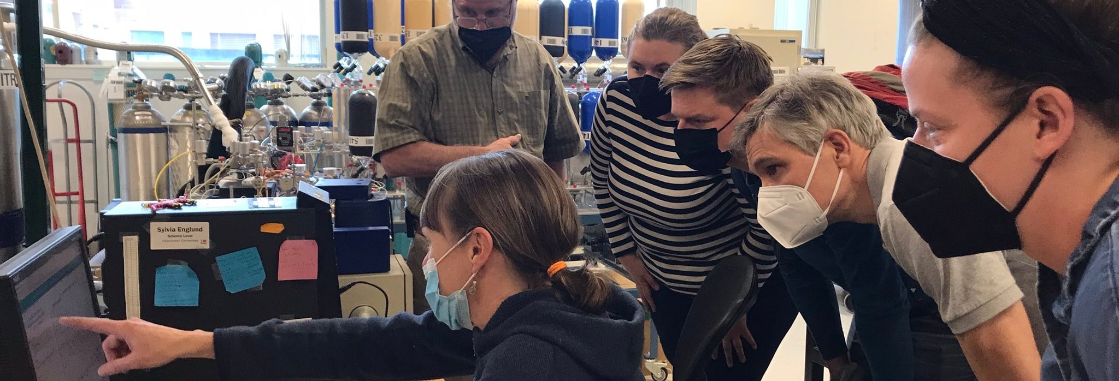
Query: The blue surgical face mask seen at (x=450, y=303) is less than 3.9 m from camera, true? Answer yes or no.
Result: yes
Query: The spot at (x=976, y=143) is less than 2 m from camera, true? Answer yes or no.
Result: yes
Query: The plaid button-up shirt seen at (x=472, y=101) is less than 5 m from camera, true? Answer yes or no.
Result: yes
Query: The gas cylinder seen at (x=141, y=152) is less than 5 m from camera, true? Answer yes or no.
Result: yes
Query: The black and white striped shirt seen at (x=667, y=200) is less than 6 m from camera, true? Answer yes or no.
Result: yes
